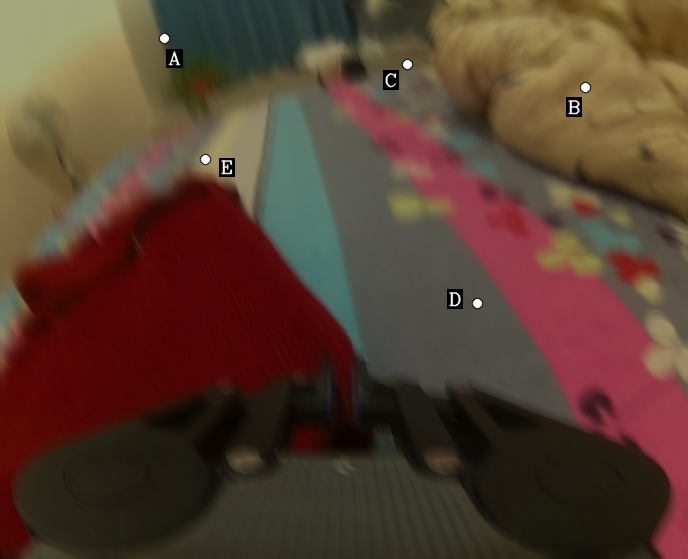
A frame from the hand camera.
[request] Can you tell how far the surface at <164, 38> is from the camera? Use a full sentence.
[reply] In camera coordinates, the surface at <164, 38> has a depth of 1.724 metres.
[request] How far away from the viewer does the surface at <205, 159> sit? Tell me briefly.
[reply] The camera depth at the surface at <205, 159> is 0.790 metres.
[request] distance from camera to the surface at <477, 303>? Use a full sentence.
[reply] The surface at <477, 303> appears at a camera distance of 0.260 metres.
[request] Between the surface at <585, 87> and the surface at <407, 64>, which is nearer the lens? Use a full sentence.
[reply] Of the surface at <585, 87> and the surface at <407, 64>, the one nearer the lens is the surface at <585, 87>.
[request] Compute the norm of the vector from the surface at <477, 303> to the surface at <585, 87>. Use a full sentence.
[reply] Measured point to point, the surface at <477, 303> and the surface at <585, 87> are 0.360 metres apart.
